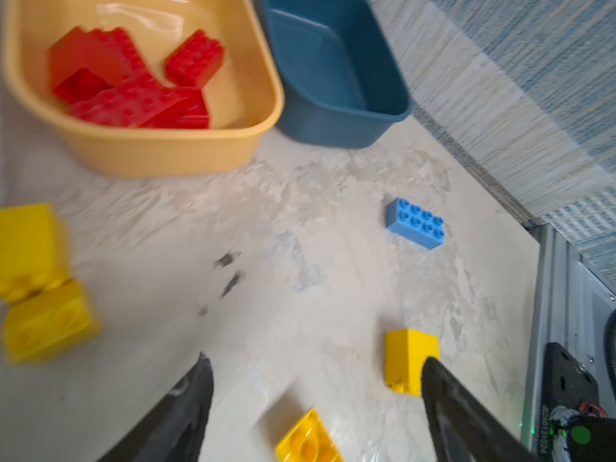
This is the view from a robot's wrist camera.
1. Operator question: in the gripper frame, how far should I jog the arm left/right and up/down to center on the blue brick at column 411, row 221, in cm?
right 10.6 / down 4.5
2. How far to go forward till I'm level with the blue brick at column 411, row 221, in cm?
19.3
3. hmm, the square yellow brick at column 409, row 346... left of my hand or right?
right
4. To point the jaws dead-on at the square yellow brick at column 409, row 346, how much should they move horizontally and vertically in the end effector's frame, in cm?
right 7.5 / down 9.2
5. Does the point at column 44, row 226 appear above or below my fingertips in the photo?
above
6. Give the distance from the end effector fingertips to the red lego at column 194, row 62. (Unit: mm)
272
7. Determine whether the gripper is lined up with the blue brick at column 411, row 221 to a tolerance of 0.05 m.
no
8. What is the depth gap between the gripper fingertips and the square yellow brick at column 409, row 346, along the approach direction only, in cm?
8.3
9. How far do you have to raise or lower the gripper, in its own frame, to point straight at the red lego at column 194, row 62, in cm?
up 9.8
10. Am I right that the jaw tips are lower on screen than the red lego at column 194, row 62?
yes
